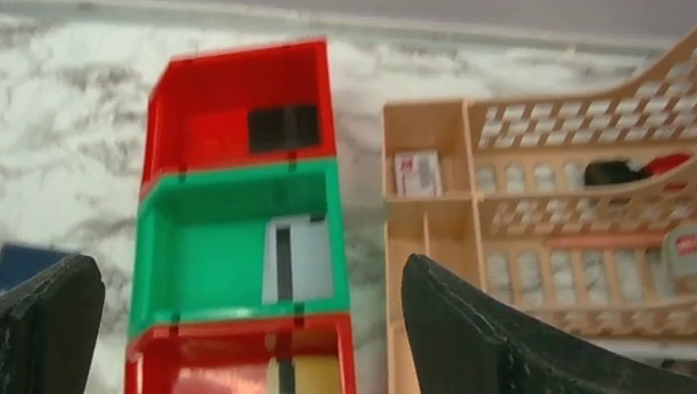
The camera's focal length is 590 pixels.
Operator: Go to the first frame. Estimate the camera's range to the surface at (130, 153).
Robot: 57 cm
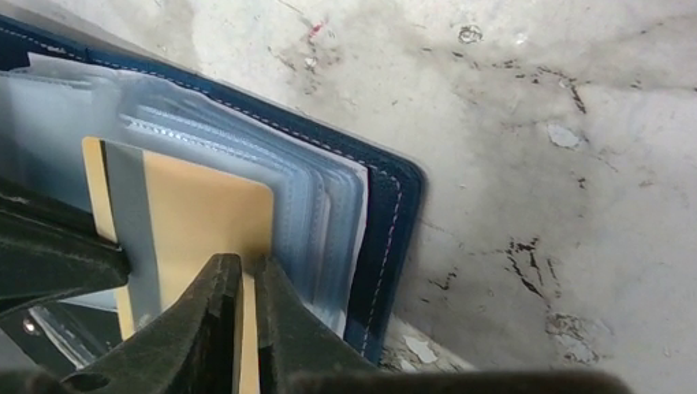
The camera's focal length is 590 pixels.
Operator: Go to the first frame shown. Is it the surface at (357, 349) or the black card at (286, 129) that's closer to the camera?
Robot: the surface at (357, 349)
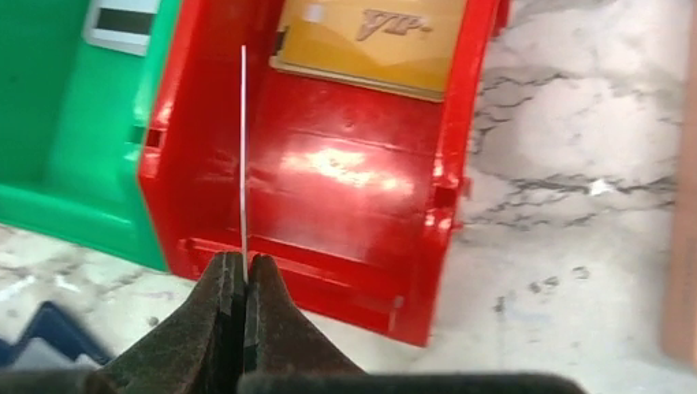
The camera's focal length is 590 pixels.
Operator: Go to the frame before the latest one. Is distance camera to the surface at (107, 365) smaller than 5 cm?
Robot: no
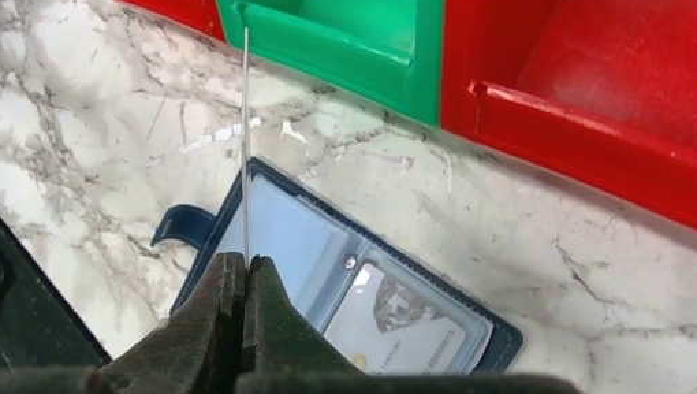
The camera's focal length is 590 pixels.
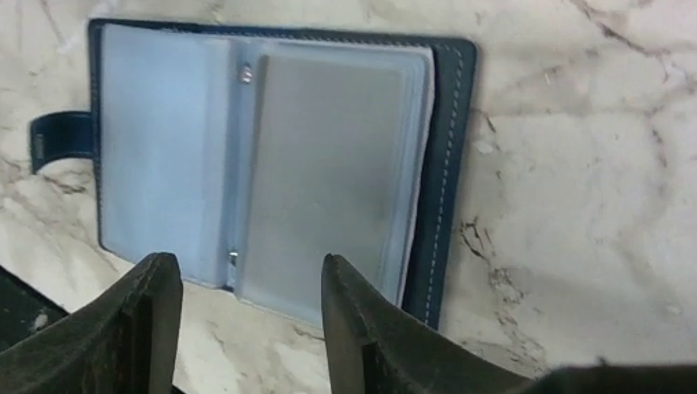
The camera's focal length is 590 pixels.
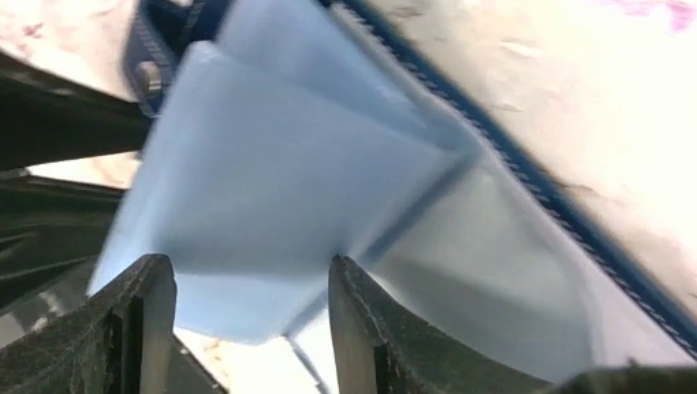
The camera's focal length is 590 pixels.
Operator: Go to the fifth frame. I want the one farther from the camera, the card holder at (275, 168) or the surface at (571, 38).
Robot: the card holder at (275, 168)
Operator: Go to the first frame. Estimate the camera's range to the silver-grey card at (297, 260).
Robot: 50 cm
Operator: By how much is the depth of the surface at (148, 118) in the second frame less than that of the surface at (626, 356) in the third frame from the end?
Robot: 9 cm
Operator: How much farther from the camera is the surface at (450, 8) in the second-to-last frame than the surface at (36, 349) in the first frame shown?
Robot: 8 cm
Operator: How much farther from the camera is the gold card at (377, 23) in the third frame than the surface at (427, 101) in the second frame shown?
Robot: 16 cm
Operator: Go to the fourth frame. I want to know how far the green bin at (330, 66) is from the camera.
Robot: 26 cm
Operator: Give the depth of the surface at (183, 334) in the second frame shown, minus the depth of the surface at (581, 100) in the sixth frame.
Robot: -3 cm
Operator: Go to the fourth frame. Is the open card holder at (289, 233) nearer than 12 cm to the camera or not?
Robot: no
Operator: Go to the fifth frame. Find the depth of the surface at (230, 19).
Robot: 21 cm
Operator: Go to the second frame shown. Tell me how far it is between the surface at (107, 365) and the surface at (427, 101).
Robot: 7 cm
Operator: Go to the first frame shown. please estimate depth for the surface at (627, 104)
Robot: 49 cm
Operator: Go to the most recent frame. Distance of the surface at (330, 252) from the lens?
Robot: 15 cm
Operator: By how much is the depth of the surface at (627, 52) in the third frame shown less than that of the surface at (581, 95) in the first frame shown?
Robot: 20 cm
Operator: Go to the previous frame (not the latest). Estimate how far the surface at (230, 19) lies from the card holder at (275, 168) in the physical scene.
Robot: 6 cm
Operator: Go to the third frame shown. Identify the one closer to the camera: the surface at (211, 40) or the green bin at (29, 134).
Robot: the surface at (211, 40)
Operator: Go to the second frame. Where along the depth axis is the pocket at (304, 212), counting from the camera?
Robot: 14 cm
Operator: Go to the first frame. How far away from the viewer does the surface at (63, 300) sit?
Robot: 12 cm
